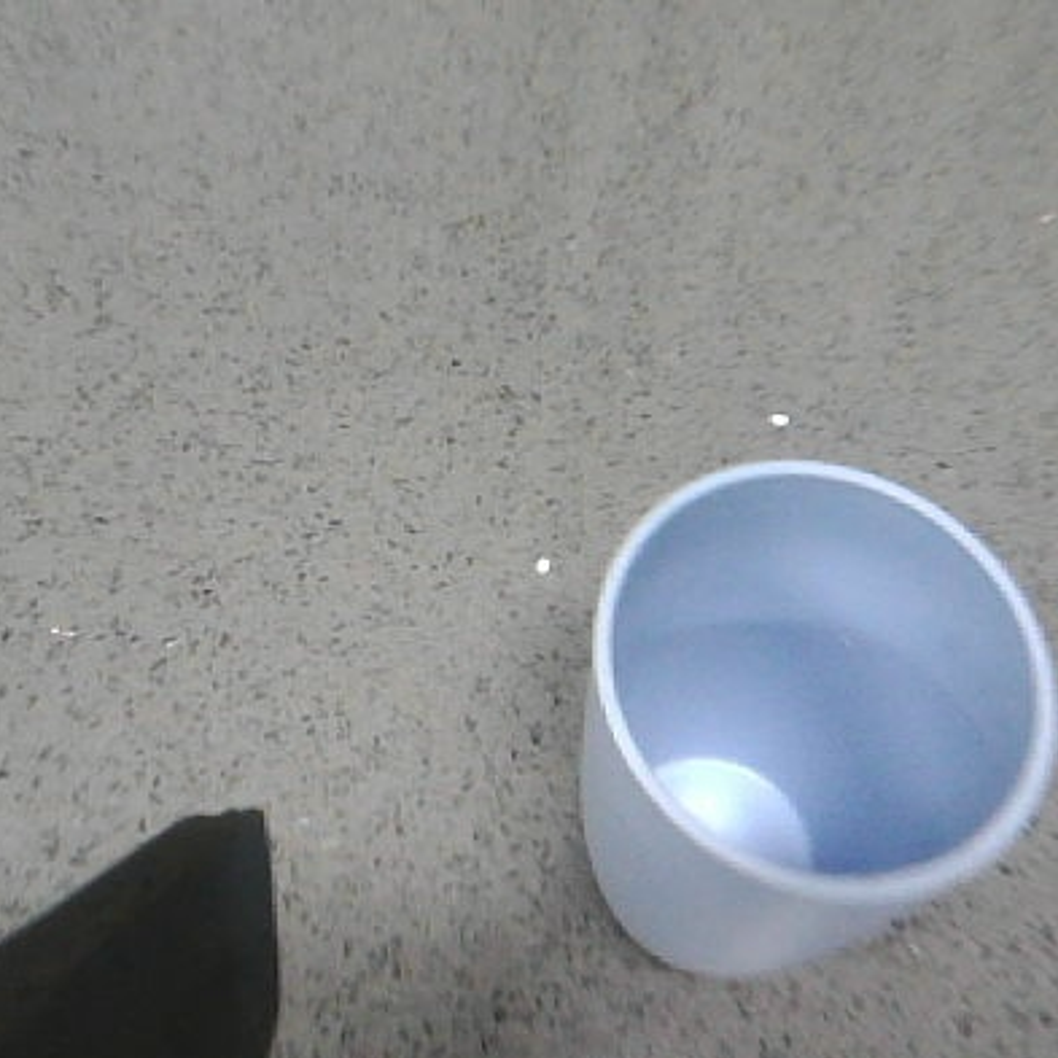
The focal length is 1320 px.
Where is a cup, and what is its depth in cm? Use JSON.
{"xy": [819, 720], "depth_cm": 29.2}
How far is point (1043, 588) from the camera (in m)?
0.361
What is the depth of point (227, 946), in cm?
10.1
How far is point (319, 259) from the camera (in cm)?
37.5
